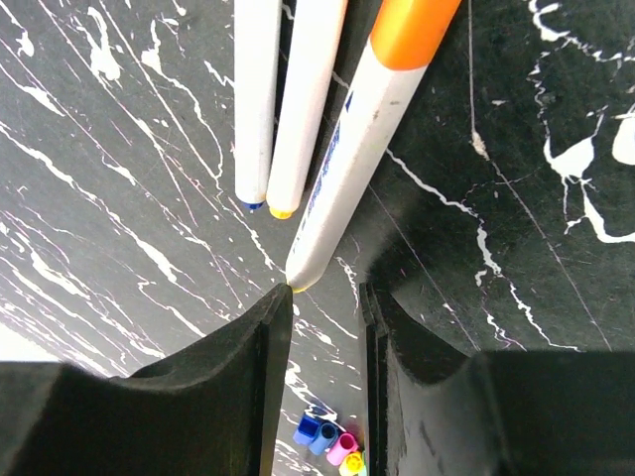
- The point at (534, 284) is less than 10 inches from camera, true? True or false?
- True.
- Distance of the point at (151, 223) relative to the point at (534, 284)?
- 5.8 inches.
- is the point at (75, 171) closer than 17 inches to the camera
True or false?
- True.
- how far away is the point at (151, 223) from the camera in this shot
- 7.2 inches.
- Calculate the distance from the point at (75, 171) to the point at (583, 336).
- 7.6 inches.
- Note to self: check how much farther the point at (53, 80) is from the camera than the point at (252, 373).
- 1.8 inches.
